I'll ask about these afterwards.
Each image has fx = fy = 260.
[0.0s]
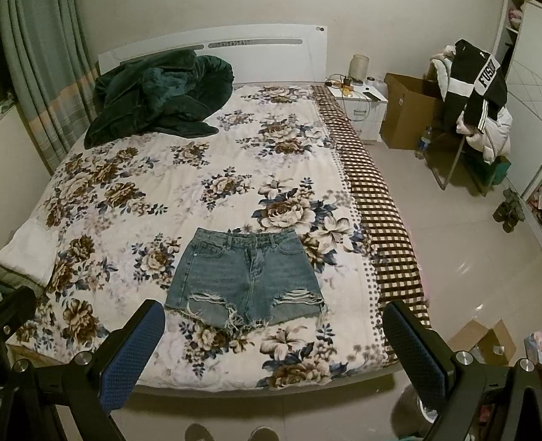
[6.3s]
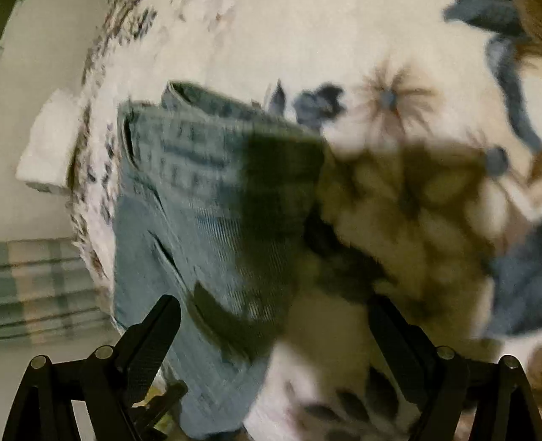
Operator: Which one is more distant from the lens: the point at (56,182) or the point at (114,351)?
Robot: point at (56,182)
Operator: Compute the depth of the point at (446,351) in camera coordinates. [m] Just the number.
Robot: 0.06
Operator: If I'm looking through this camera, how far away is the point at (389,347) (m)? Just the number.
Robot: 0.08
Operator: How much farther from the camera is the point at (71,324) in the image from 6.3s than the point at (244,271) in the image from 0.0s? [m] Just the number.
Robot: 0.33
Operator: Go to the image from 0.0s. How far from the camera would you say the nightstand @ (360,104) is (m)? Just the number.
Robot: 1.83
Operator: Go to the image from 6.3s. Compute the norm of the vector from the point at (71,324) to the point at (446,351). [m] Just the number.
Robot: 1.78
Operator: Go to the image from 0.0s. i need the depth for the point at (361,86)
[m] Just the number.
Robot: 1.94
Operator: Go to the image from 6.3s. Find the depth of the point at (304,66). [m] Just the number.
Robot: 0.11
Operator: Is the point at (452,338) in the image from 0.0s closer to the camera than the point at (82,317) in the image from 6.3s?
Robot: yes
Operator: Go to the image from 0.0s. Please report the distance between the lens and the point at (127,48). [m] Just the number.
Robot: 1.57
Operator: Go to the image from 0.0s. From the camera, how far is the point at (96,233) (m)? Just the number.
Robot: 0.91
